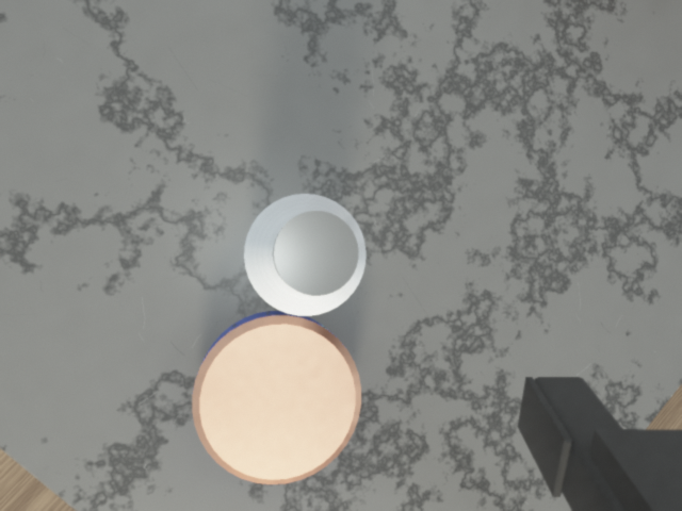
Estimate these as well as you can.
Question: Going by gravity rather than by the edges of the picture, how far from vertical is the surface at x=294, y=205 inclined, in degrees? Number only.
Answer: 29

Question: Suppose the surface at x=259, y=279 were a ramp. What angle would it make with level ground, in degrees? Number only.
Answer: 61

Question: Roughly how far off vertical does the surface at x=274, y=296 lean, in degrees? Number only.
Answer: 29

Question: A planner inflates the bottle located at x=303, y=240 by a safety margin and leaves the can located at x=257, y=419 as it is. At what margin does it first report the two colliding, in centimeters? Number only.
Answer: 0.5

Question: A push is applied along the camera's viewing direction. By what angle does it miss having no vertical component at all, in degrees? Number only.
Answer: 80

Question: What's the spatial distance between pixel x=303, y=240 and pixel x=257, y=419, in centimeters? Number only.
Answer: 11.7

